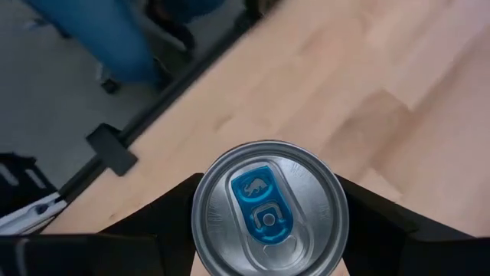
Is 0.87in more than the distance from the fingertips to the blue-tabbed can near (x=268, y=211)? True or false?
false
